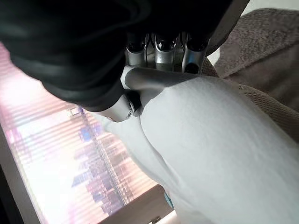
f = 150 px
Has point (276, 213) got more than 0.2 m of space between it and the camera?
no

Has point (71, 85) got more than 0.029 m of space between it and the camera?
yes

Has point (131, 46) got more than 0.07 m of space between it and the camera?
yes

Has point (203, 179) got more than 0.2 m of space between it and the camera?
no

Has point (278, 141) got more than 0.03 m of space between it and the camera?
yes

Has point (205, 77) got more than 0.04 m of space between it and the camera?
yes

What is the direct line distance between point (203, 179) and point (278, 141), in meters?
0.042 m

